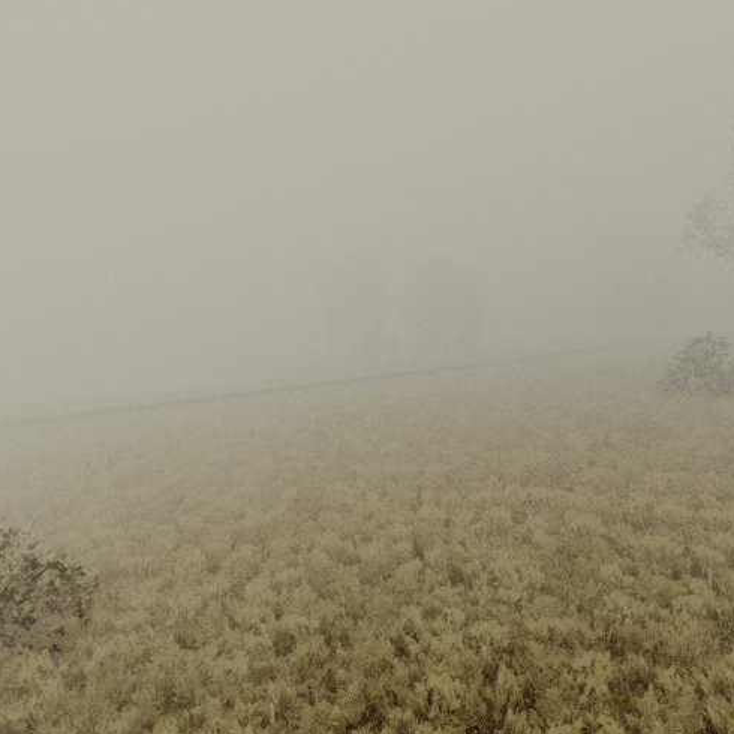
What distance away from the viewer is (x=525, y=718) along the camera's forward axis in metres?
5.48

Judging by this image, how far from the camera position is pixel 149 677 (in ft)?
23.3

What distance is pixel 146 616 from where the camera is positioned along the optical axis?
8718 mm

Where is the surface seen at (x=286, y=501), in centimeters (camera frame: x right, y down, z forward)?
(-214, 365, 1375)

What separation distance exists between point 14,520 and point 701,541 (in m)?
17.3

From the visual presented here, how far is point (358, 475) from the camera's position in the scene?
15378mm

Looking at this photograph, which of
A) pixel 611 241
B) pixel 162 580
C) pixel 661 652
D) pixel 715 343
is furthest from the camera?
pixel 611 241

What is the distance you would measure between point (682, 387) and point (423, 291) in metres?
34.0

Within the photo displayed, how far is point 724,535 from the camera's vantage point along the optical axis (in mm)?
8507

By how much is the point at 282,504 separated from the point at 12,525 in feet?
23.0

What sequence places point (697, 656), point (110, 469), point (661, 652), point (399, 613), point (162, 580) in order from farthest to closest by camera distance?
point (110, 469) > point (162, 580) > point (399, 613) > point (661, 652) > point (697, 656)

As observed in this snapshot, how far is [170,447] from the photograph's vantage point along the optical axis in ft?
68.8

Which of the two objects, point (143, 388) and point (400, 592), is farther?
point (143, 388)

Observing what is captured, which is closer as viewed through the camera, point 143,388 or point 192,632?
point 192,632

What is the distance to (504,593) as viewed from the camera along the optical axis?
26.2 ft

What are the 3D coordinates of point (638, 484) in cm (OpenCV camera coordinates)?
(694, 297, 1192)

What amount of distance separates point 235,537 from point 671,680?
8.46 metres

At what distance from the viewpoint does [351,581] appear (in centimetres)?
849

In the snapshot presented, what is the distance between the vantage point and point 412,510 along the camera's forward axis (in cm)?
1284

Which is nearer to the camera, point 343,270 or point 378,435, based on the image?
point 378,435

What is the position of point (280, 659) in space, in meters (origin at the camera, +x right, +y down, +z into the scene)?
(-1.19, 4.15, 7.30)
